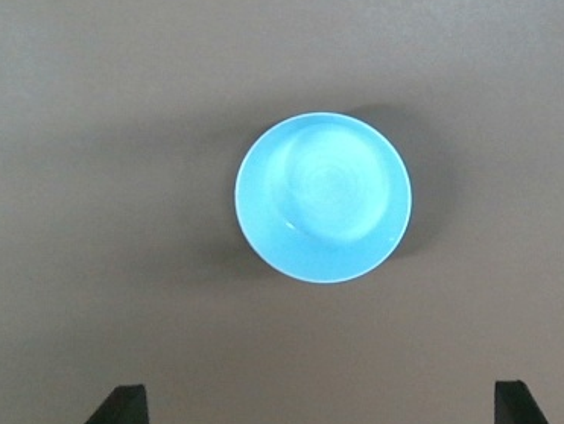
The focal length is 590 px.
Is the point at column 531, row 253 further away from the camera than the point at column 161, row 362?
No.

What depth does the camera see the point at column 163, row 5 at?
Approx. 16.9 inches.

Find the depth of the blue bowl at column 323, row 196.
Approx. 17.6 inches.

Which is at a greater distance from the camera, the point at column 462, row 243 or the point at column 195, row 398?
The point at column 195, row 398.

